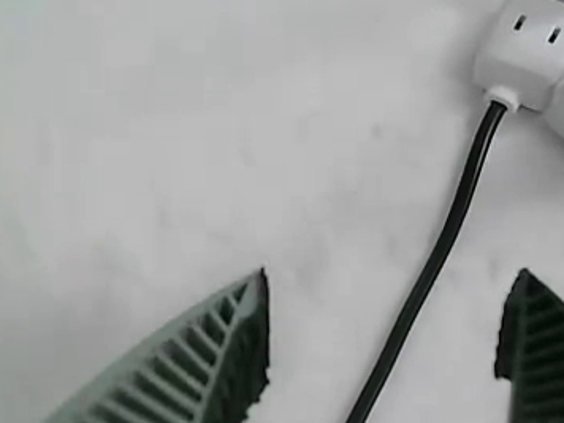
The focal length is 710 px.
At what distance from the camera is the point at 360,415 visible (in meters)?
0.205

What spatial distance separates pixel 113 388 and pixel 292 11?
0.703 ft

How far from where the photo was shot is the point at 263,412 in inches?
8.32

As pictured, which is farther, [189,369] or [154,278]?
[154,278]

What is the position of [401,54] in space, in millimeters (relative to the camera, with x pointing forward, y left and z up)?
(267, -45, 59)

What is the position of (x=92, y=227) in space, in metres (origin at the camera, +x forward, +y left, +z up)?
(0.247, 0.064, -0.005)

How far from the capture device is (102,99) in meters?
0.274

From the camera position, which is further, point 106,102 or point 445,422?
point 106,102

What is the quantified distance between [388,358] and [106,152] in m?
0.125

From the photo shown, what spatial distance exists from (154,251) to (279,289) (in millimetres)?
45

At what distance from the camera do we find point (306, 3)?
285 mm

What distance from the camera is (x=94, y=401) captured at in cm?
9.5

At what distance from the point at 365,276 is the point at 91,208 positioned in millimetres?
98

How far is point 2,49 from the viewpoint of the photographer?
0.958 feet

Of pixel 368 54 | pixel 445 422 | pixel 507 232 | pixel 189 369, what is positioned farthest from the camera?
pixel 368 54

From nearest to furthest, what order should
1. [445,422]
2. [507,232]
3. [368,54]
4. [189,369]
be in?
[189,369]
[445,422]
[507,232]
[368,54]

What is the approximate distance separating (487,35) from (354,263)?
9.4 centimetres

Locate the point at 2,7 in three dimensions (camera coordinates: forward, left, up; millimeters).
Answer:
(304, 119, 87)

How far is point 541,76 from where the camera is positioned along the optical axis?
23.3cm

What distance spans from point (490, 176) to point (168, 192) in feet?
0.361

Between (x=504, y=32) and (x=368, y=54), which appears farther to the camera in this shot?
(x=368, y=54)

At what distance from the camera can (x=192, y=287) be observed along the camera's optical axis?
0.762 feet

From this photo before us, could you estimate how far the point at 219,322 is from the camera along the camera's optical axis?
111 millimetres
